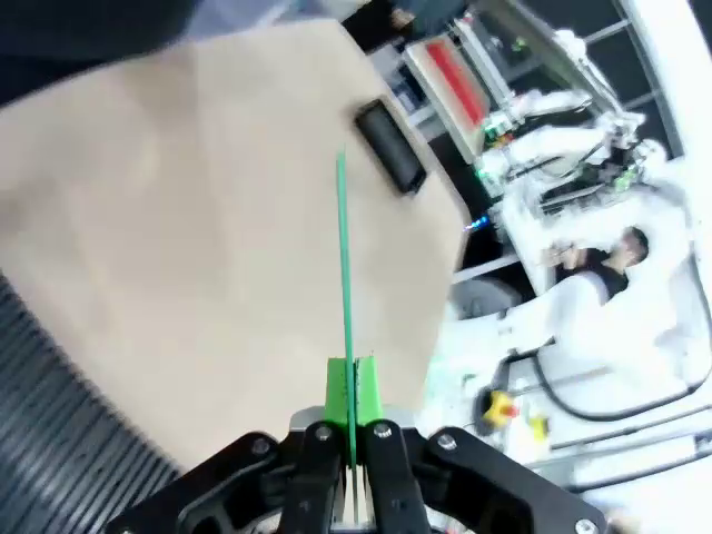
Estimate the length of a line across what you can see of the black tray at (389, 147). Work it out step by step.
Actual size ≈ 18.7 cm
Edge pixels: (364, 105), (418, 190)
Size in pixels = √((418 − 364)² + (190 − 105)²) = 101 px
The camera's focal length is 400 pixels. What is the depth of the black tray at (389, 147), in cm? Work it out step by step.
Depth = focal length × actual size ÷ size in pixels = 400 × 18.7 ÷ 101 = 74.1 cm
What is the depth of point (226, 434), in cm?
31.5
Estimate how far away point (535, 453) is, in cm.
119.9
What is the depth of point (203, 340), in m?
0.330
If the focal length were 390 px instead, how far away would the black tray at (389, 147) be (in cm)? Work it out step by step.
Depth = focal length × actual size ÷ size in pixels = 390 × 18.7 ÷ 101 = 72.2 cm
